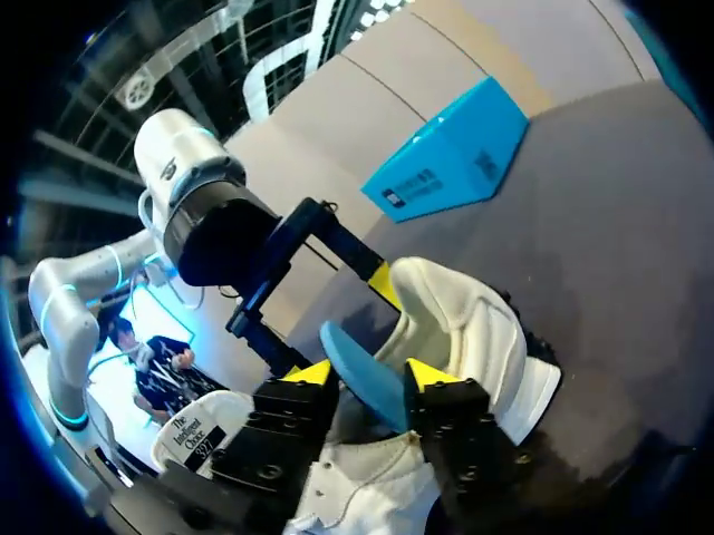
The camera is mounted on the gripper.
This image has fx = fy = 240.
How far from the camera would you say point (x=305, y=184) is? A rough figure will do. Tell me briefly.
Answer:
Roughly 157 centimeters.
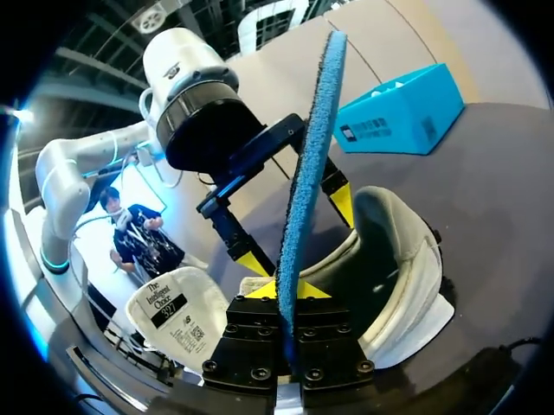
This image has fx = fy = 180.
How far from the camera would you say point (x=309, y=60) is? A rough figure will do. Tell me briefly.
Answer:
Roughly 131 centimeters.
